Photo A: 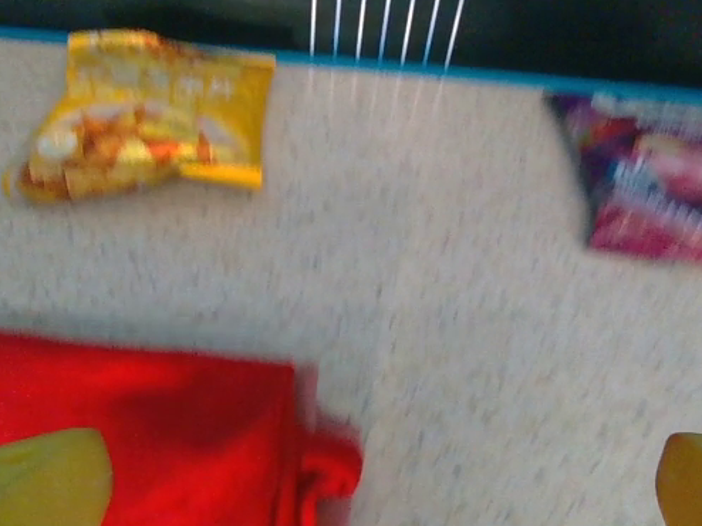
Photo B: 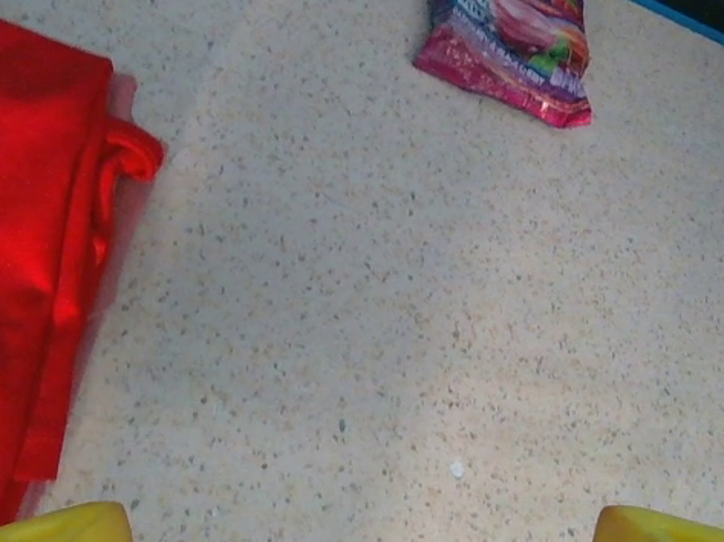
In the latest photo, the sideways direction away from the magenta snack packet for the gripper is left.
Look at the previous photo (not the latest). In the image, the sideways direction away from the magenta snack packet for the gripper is left.
